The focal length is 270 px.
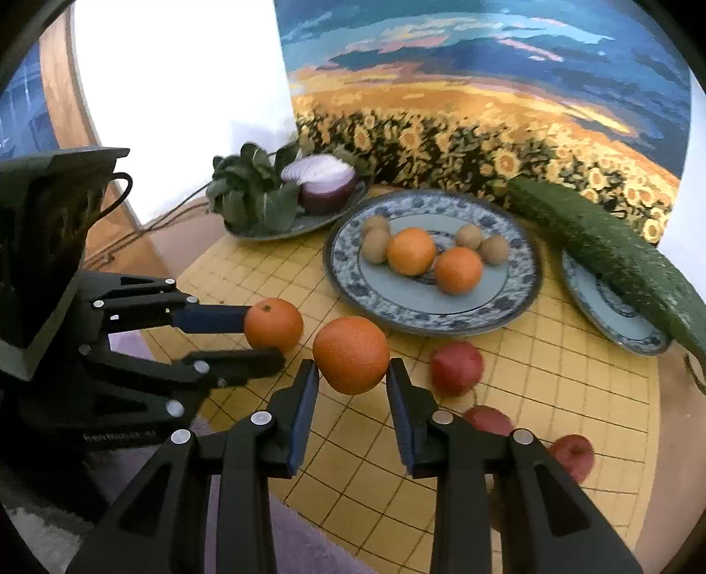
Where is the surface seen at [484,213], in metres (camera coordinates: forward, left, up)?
(0.230, -0.126, 0.079)

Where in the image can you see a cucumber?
(605, 247)

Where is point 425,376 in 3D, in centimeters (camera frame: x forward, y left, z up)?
(15.0, -4.2, -4.7)

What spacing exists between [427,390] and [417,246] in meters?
0.111

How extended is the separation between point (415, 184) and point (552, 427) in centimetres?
28.5

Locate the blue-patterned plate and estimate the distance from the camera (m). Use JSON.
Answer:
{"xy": [397, 318], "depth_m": 0.165}

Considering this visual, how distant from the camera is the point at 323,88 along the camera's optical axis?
260mm

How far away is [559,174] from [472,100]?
11.5 cm

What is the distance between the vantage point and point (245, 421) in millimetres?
74

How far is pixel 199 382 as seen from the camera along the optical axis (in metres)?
0.099

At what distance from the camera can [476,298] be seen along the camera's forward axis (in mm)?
174

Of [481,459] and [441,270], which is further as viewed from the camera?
[441,270]

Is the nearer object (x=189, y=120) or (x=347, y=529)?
(x=347, y=529)

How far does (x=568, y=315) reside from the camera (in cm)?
15.6

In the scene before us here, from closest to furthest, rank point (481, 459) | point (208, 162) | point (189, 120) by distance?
point (481, 459) < point (189, 120) < point (208, 162)

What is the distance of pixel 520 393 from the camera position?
0.130m

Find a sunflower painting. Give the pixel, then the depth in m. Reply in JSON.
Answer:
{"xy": [463, 133], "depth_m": 0.227}

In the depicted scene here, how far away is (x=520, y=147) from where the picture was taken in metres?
0.203

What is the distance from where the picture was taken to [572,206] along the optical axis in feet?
0.528

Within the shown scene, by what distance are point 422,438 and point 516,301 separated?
0.130 m

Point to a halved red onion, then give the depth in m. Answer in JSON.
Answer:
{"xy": [324, 181], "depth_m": 0.240}
